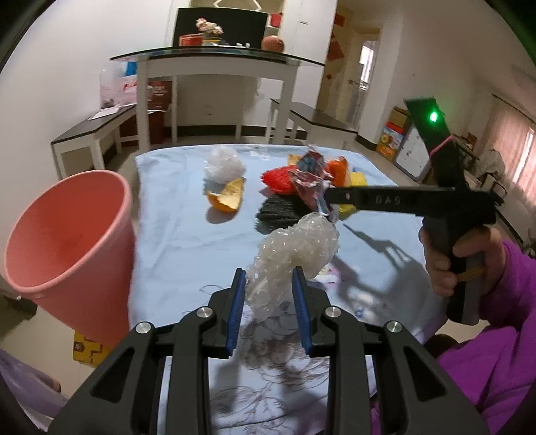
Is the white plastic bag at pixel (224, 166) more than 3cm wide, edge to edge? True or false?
true
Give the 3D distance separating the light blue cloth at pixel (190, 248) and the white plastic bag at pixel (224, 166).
Approximately 134mm.
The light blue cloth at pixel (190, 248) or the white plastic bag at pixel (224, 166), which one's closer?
The light blue cloth is closest.
